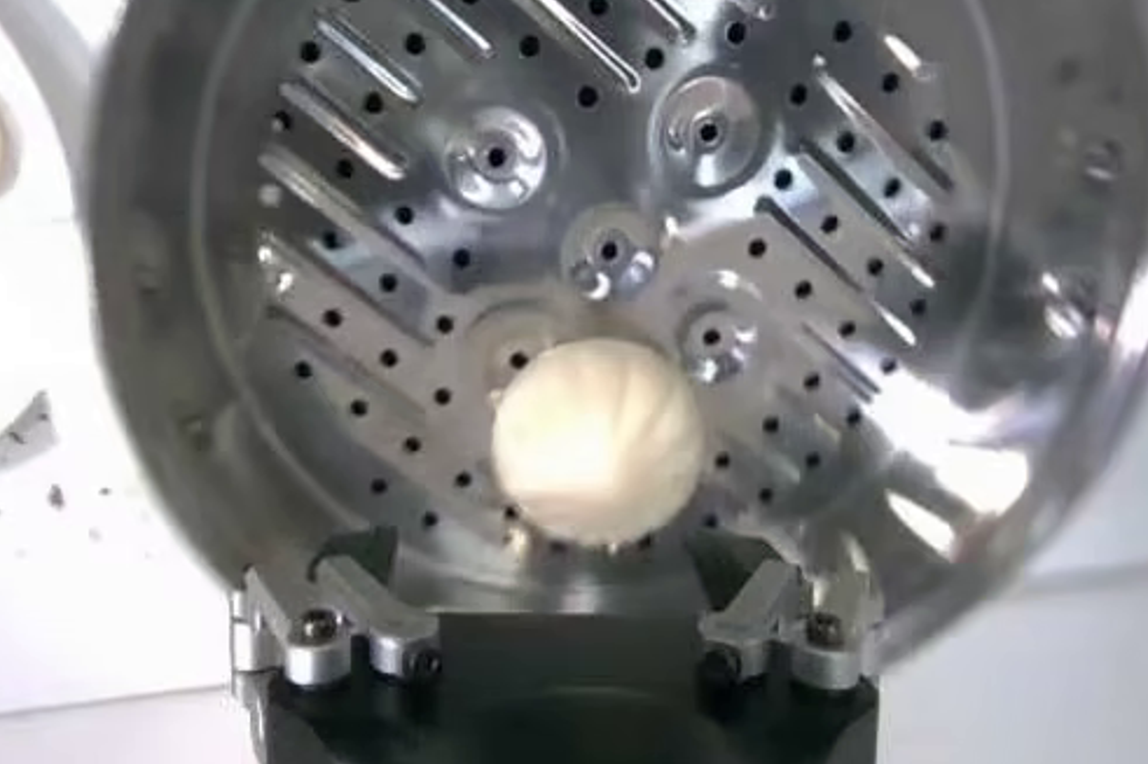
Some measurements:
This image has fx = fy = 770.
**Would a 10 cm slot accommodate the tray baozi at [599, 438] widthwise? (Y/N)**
Y

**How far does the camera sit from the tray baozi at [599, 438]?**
The camera is 25.0 cm from the tray baozi at [599, 438].

